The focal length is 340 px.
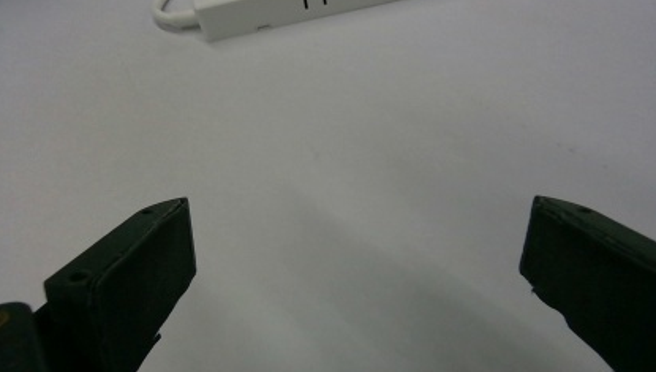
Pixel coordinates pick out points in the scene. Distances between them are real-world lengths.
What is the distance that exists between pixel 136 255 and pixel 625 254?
0.312 ft

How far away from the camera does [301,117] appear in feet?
0.62

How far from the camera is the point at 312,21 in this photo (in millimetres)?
233

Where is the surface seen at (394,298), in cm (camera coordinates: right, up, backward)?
(2.6, -4.4, -13.4)

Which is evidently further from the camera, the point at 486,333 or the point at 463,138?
the point at 463,138

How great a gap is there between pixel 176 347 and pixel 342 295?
0.07 m

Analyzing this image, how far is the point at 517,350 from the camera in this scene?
121mm

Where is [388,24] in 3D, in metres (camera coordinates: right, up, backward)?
(0.039, 0.105, -0.223)

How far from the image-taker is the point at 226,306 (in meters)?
0.14

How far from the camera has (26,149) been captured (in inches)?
7.72

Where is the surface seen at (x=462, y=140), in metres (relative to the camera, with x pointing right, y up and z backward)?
(0.066, 0.023, -0.170)

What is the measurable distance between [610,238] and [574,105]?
0.14 metres

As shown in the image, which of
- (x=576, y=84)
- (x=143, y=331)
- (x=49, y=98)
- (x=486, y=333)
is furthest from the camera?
(x=49, y=98)

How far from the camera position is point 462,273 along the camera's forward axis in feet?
0.45

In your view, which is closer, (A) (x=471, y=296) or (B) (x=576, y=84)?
(A) (x=471, y=296)

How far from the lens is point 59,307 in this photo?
2.26 inches

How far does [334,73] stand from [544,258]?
15.4 cm

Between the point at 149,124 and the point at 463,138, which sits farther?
the point at 149,124

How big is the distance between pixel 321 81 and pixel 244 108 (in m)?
0.05

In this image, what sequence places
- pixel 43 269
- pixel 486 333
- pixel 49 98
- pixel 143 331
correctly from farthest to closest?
pixel 49 98 → pixel 43 269 → pixel 486 333 → pixel 143 331

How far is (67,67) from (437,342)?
0.928 feet

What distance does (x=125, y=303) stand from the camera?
0.215ft

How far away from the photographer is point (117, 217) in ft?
0.54
